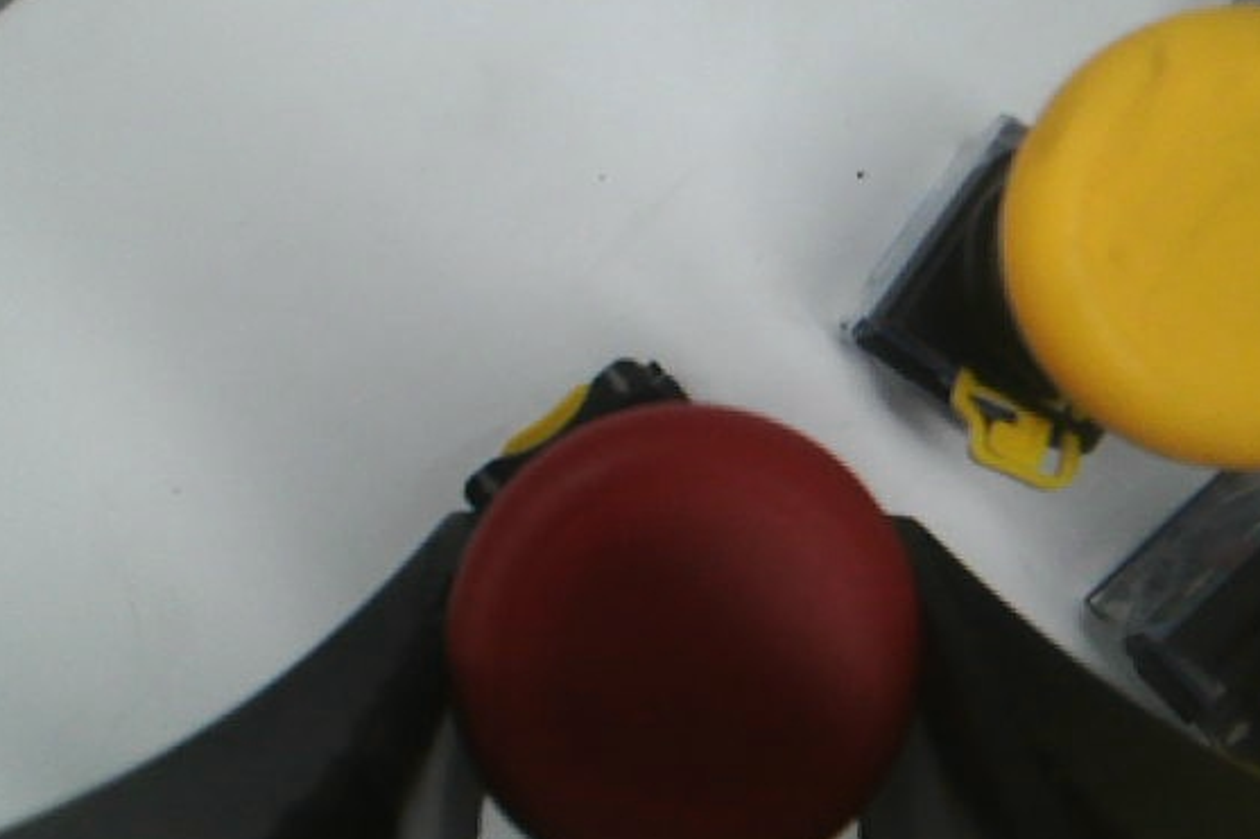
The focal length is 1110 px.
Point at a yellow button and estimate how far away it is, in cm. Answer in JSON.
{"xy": [1206, 227], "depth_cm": 9.0}
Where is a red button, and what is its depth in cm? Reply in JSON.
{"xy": [686, 643], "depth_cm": 9.1}
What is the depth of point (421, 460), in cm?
16.2
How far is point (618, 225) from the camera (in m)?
0.164
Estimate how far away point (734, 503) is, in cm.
9.4
